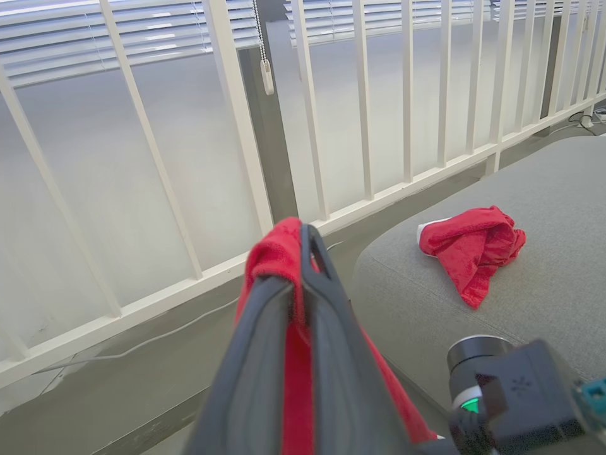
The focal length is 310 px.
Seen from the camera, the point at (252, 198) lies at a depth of 31 inches.
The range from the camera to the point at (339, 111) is 43 inches.
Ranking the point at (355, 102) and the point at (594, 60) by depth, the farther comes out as the point at (594, 60).
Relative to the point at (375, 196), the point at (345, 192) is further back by 7 inches.
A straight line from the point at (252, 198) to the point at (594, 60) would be 87 inches long.
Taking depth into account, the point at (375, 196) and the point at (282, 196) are 13 inches apart.
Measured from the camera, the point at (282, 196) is 43 inches away.
